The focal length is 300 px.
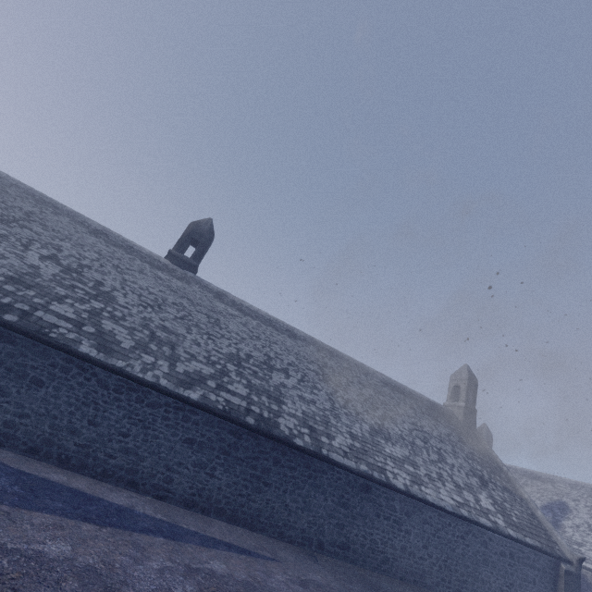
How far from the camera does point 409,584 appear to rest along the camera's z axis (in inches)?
438

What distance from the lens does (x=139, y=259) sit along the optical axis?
1599cm

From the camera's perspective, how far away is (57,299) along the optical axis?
1022 cm

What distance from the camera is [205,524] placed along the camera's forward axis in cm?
860

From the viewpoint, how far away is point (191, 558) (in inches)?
257

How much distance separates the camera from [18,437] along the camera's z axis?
26.5ft

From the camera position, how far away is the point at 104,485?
8367mm

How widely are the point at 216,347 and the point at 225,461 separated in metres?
4.70

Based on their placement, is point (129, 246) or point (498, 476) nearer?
point (129, 246)

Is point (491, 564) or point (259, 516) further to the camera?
point (491, 564)

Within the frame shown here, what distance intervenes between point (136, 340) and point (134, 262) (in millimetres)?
6422

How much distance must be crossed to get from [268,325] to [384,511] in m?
10.6

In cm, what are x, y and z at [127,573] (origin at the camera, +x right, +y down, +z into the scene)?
(-294, 483, 515)

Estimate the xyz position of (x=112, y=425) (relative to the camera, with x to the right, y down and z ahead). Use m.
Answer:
(-5.55, 3.93, 8.95)

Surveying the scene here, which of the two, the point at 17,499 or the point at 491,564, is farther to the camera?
the point at 491,564

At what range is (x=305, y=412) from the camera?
12.6 metres

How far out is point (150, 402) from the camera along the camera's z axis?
949cm

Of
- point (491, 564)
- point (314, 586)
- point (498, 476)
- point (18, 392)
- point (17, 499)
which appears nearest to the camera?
point (17, 499)

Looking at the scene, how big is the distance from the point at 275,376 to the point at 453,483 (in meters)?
10.2

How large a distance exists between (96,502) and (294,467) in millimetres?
6056

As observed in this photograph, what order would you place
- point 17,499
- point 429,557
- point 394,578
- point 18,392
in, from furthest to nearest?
1. point 429,557
2. point 394,578
3. point 18,392
4. point 17,499

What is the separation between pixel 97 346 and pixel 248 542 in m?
7.53

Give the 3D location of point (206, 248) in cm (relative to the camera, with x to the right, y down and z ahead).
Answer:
(-556, -296, 1842)
